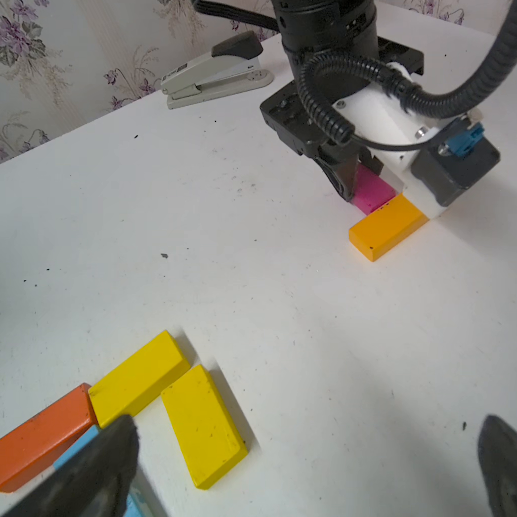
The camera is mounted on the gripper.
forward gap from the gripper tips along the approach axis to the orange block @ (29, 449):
7.1 centimeters
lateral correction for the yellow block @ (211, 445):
left
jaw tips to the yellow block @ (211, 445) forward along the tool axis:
6.3 centimeters
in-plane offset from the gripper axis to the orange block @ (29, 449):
16.9 centimeters to the left, then 11.5 centimeters down
